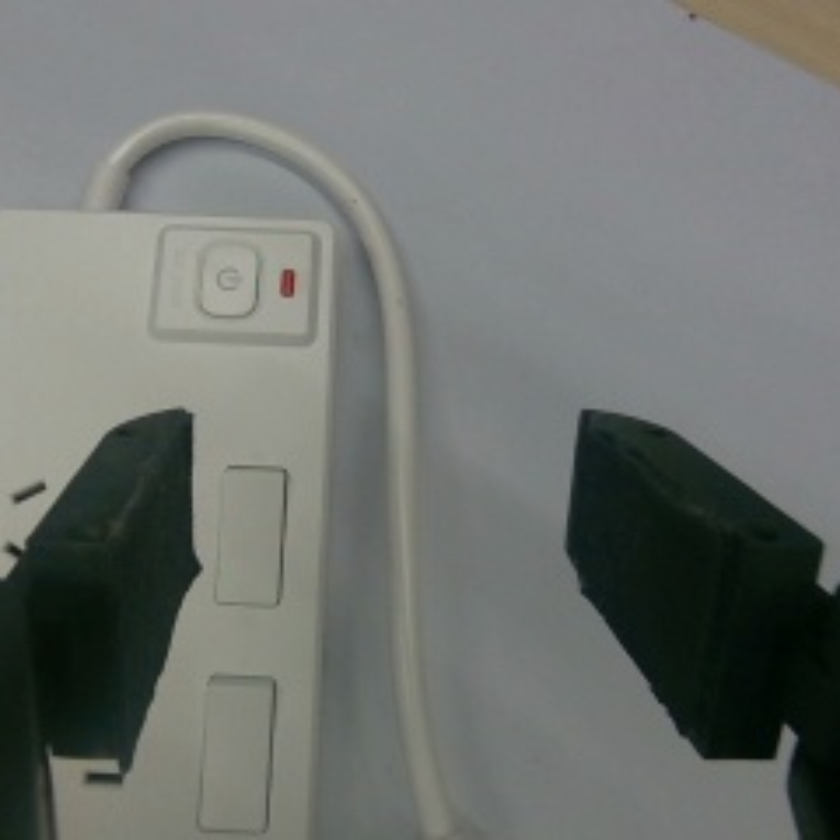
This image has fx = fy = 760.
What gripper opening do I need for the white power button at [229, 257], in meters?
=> 0.013 meters
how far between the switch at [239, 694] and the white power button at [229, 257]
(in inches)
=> 3.9 inches
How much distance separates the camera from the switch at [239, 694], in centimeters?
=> 15.4 centimeters
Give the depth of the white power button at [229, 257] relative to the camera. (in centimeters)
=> 18.1 centimeters
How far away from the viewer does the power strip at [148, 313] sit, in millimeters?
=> 177 millimeters
